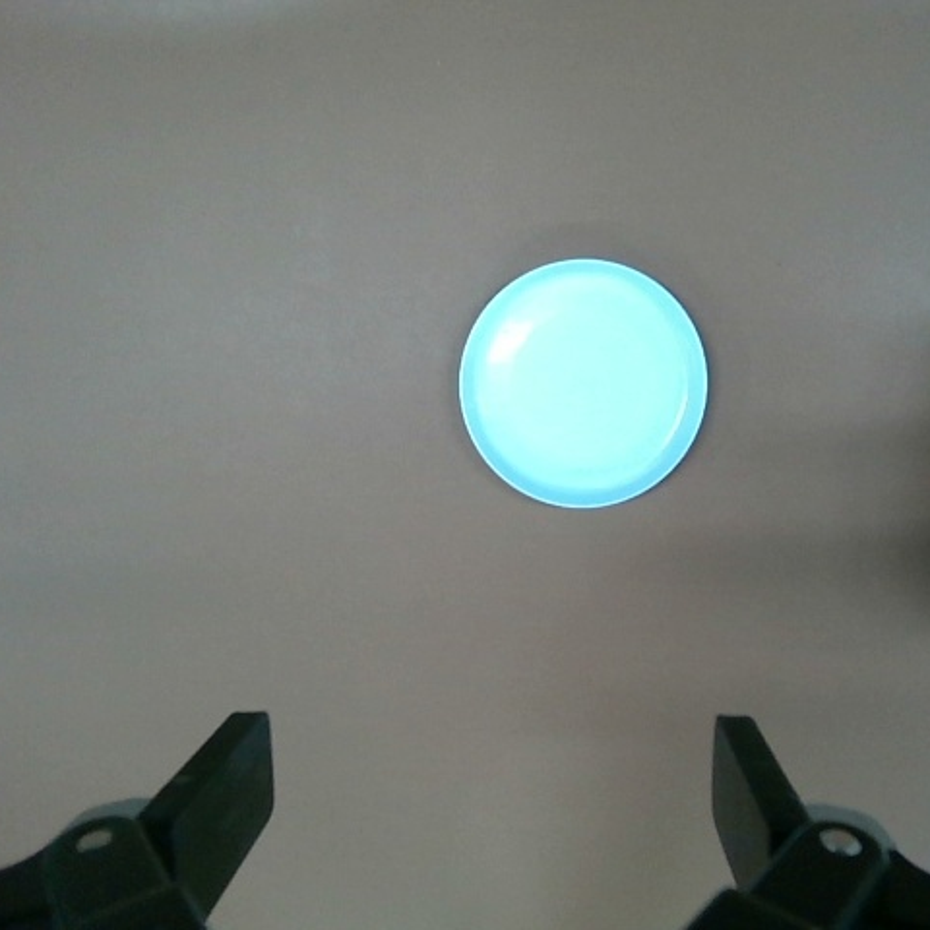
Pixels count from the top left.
0.2 m forward along the gripper axis — would that still leave it short of the blue plate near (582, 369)?
yes

how much left or right till im lined up with the blue plate
0.042 m to the right

